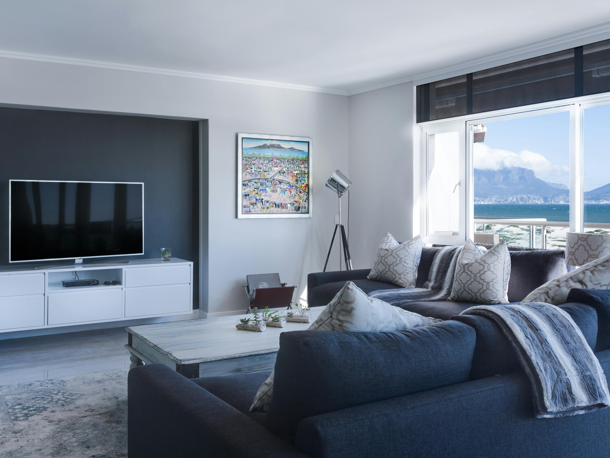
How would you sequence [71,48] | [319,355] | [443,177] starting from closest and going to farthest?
1. [319,355]
2. [71,48]
3. [443,177]

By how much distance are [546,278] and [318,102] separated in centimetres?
355

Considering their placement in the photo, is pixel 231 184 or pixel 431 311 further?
pixel 231 184

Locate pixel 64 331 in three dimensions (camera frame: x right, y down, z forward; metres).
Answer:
(-2.43, 1.04, 5.23)

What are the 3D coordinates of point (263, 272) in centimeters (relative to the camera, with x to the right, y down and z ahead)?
(-48, 51, 602)

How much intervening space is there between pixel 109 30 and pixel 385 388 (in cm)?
381

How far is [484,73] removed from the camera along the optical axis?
16.6ft

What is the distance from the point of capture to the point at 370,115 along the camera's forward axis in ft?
20.4

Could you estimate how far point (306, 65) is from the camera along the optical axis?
5184 mm

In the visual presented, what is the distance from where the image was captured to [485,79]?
504 cm

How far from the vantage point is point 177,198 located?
5.88 m

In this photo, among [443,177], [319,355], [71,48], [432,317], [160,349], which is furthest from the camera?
[443,177]

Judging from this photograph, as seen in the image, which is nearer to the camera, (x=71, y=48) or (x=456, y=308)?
(x=456, y=308)

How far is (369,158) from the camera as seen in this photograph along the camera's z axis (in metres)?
6.25

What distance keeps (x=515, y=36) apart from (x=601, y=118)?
30.2 ft

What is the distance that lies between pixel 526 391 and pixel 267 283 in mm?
4574

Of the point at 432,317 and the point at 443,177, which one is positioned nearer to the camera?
the point at 432,317

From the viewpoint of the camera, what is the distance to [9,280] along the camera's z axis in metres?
4.53

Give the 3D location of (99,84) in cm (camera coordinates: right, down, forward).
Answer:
(-201, -141, 508)

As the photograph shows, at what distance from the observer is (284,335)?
1352 mm

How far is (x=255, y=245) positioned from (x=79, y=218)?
6.19ft

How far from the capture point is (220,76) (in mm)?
5646

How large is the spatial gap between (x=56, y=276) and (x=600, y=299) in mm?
4890
